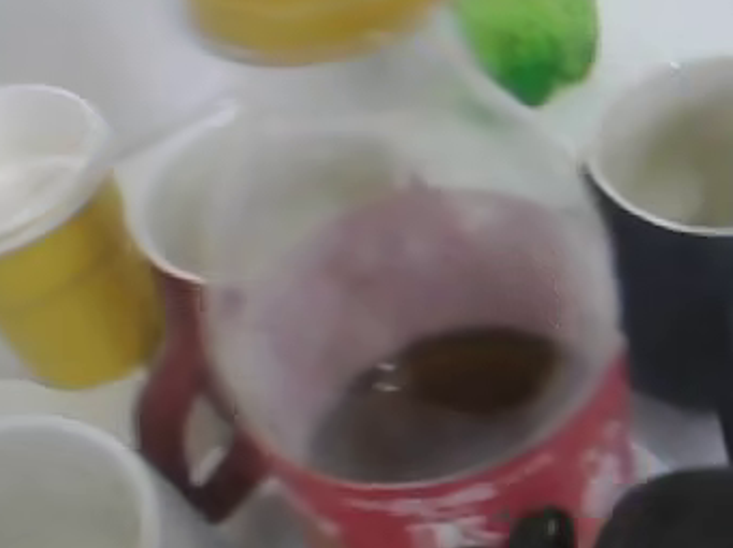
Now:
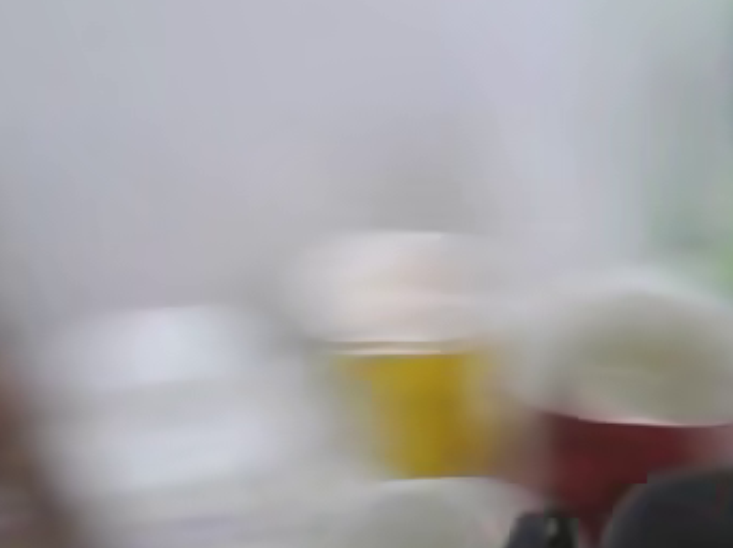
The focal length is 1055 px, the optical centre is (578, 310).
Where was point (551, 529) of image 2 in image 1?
on the gripper
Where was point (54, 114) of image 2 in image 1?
out of view
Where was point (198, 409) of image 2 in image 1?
out of view
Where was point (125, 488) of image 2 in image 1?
out of view
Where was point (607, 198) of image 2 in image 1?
out of view
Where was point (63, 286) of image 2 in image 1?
out of view
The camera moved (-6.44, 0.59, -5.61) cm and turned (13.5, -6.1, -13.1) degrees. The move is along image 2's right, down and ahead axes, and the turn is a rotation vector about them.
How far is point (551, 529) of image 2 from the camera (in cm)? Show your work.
Match in image 1: it moves with the camera, so can't triangulate
Depth by eye: about 11.2 cm
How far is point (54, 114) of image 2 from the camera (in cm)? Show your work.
Match in image 1: out of view, so can't triangulate
Depth by eye: about 39.3 cm
